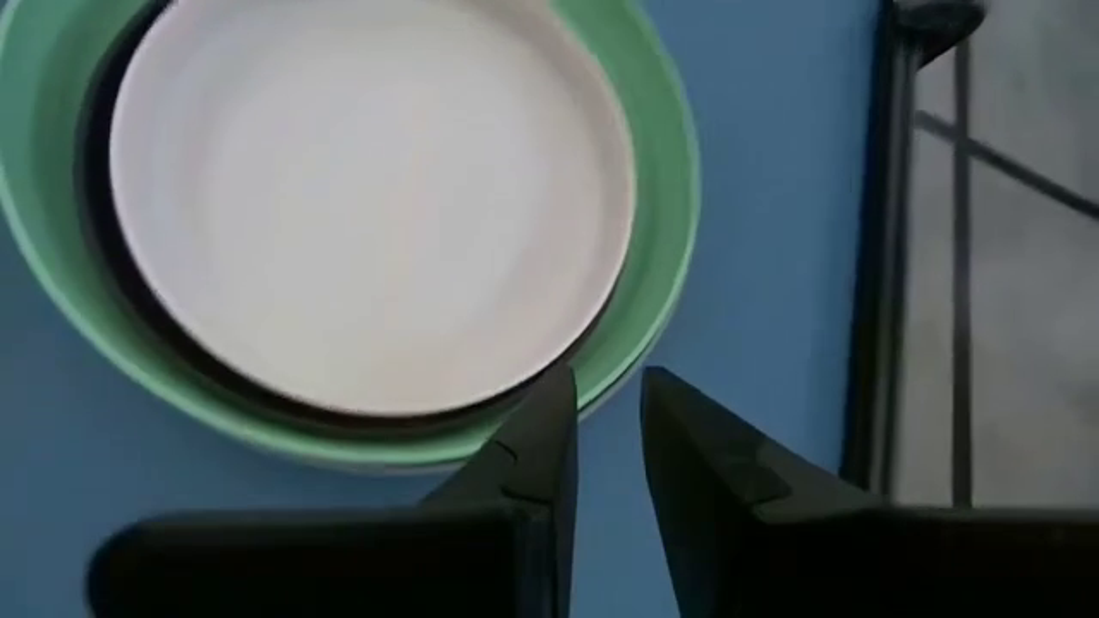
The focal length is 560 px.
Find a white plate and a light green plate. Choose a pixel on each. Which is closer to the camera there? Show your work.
White plate: at (371, 153), depth ~ 22.8 cm
Light green plate: at (59, 33), depth ~ 17.9 cm
Depths: 17.9 < 22.8
Closer to the camera: light green plate
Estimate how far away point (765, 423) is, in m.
0.281
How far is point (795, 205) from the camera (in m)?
0.324
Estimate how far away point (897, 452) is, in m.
0.289
